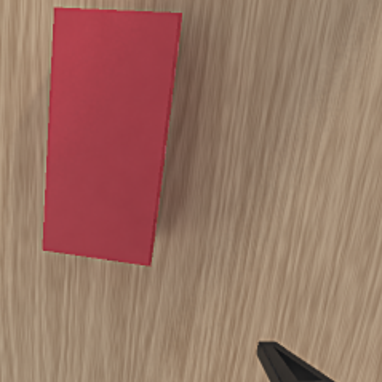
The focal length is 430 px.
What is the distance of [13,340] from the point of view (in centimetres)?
22.6

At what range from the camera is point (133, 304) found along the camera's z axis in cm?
22.3

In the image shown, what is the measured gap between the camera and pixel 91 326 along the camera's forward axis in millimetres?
225

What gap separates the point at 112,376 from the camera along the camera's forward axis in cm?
23.2
